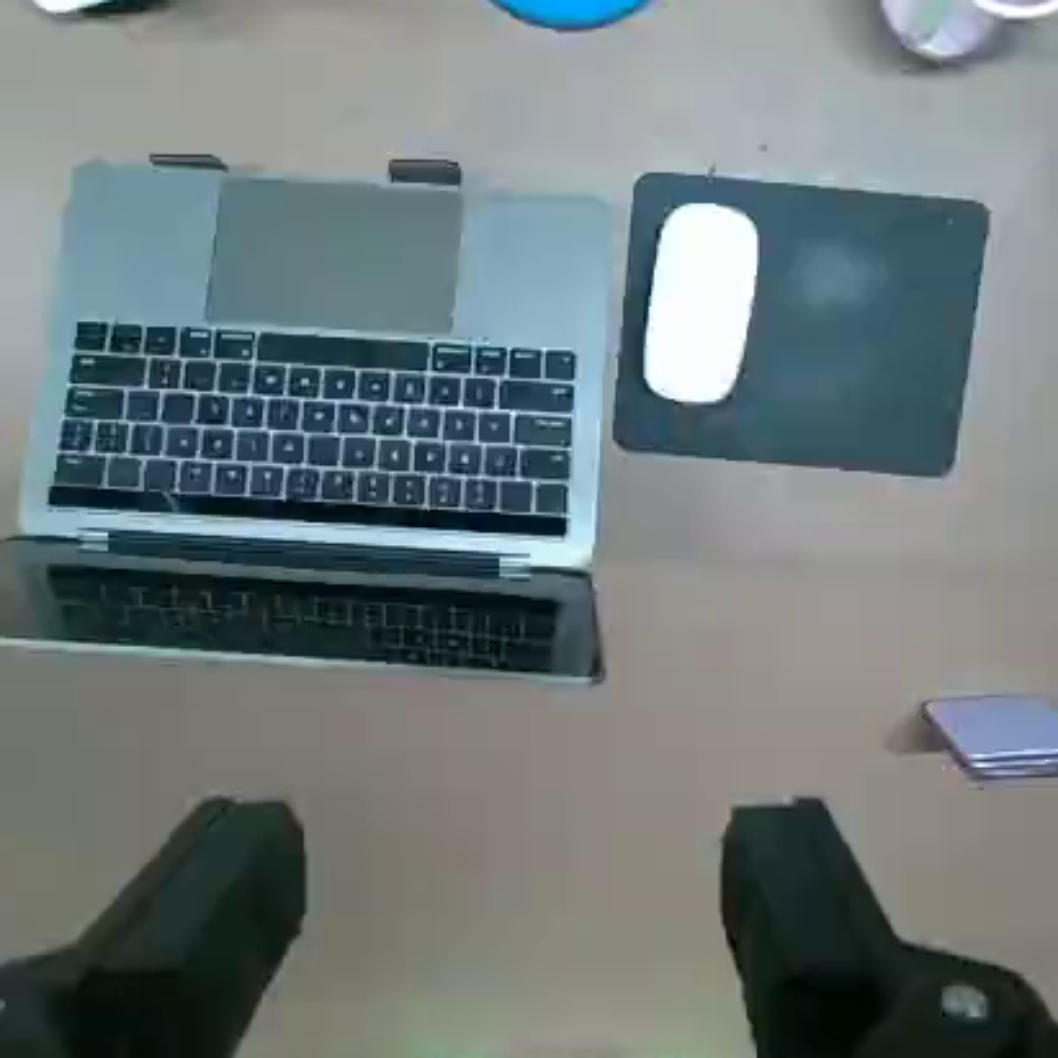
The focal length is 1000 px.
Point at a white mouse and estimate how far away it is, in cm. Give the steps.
Pixel: (706, 271)
Endpoints: (689, 401), (713, 204)
Size in pixels = √((713 − 689)² + (401 − 204)²) = 198 px
Real size ≈ 11.1 cm
Distance = focal length × real size / size in pixels = 1000 × 11.1 / 198 = 56.1 cm
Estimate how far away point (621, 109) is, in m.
0.57
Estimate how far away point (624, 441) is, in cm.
60.4
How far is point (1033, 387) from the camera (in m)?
0.59
